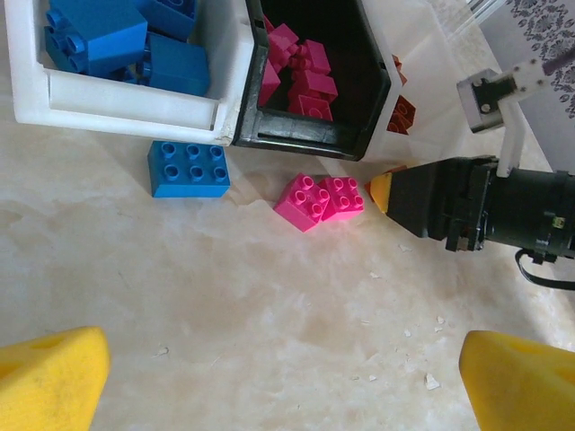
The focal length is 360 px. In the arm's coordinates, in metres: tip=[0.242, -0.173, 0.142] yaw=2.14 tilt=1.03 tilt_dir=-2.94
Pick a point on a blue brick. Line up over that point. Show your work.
Blue brick: pixel (184, 170)
Where the gripper would land: (161, 373)
Error right in the picture ≈ -0.009 m, ignoring height (the point only appears right of the landing spot because of the viewpoint)
Error up in the picture ≈ 0.117 m
Picture right, in the arm's axes = (cos(yaw), sin(yaw)) = (cos(2.14), sin(2.14)) = (-0.539, 0.842)
Picture up, in the arm's axes = (-sin(yaw), cos(yaw)) = (-0.842, -0.539)
Move = error right × picture right + error up × picture up = -0.009 × (-0.539, 0.842) + 0.117 × (-0.842, -0.539) = (-0.094, -0.071) m
Goal = tip + move = (0.242, -0.173) + (-0.094, -0.071) = (0.148, -0.244) m
Length of the move = √((-0.094)² + (-0.071)²) = 0.118 m
Already lined up (within 0.02 m)? 0.118 ≥ 0.02, so no
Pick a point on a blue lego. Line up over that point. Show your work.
Blue lego: pixel (174, 65)
Where the gripper would land: (161, 373)
Error right in the picture ≈ -0.030 m, ignoring height (the point only appears right of the landing spot because of the viewpoint)
Error up in the picture ≈ 0.184 m
Picture right, in the arm's axes = (cos(yaw), sin(yaw)) = (cos(2.14), sin(2.14)) = (-0.539, 0.842)
Picture up, in the arm's axes = (-sin(yaw), cos(yaw)) = (-0.842, -0.539)
Move = error right × picture right + error up × picture up = -0.030 × (-0.539, 0.842) + 0.184 × (-0.842, -0.539) = (-0.139, -0.124) m
Goal = tip + move = (0.242, -0.173) + (-0.139, -0.124) = (0.103, -0.297) m
Length of the move = √((-0.139)² + (-0.124)²) = 0.186 m
Already lined up (within 0.02 m)? 0.186 ≥ 0.02, so no
